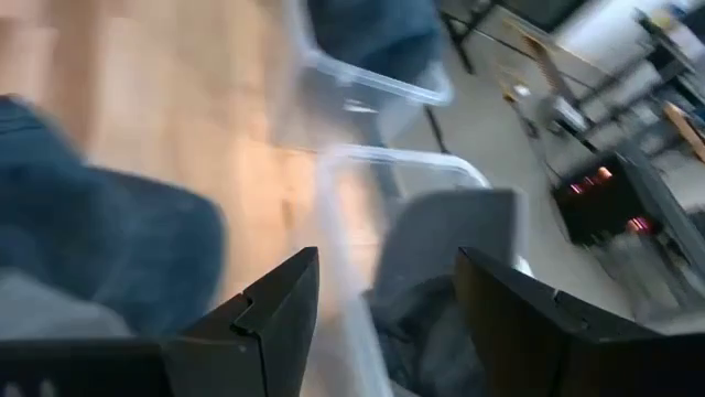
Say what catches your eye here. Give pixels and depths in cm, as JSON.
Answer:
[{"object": "grey hat", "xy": [442, 254], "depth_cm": 32.8}]

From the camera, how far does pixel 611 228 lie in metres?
2.28

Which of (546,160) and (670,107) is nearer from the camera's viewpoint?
(670,107)

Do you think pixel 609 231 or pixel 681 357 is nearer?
pixel 681 357

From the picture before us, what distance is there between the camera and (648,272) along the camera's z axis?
2516 mm

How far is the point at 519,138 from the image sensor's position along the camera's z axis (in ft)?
9.23

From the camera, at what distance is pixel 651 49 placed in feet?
9.01

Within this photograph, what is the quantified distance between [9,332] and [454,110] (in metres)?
2.55

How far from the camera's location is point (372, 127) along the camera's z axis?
0.43m

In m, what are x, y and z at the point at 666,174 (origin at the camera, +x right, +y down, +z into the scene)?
(2.205, -0.174, 2.534)

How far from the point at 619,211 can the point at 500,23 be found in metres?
2.63

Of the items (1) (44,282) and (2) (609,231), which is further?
(2) (609,231)

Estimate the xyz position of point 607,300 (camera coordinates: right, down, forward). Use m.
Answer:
(1.626, 0.665, 2.319)

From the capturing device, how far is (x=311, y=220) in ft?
1.33

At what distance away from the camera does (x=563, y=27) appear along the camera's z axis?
14.784 ft

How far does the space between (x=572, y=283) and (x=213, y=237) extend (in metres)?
2.43

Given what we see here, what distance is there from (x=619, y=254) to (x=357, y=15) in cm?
297.8

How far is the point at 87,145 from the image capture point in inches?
12.51
